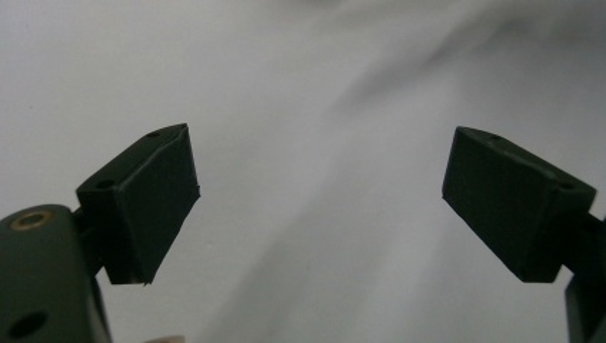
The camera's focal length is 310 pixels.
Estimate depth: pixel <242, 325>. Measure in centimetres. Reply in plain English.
Looking through the camera, pixel <242, 325> is about 13.4 centimetres away.
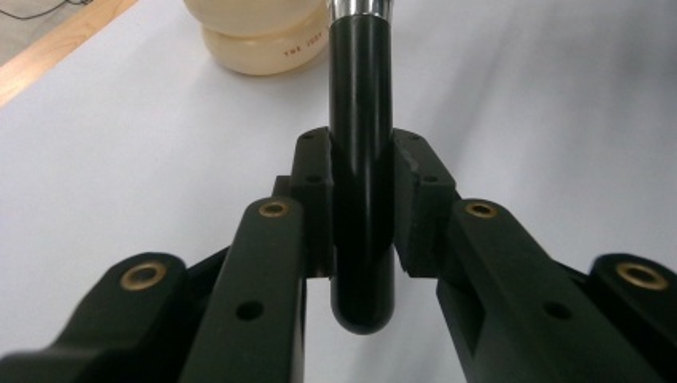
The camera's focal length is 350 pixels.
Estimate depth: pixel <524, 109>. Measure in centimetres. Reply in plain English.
Looking through the camera, pixel <524, 109> is about 21.1 centimetres away.
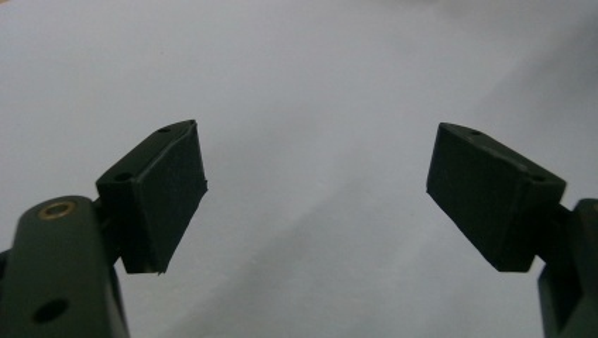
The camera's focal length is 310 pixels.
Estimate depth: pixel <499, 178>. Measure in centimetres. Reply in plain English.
Looking through the camera, pixel <499, 178> is about 7.7 centimetres away.
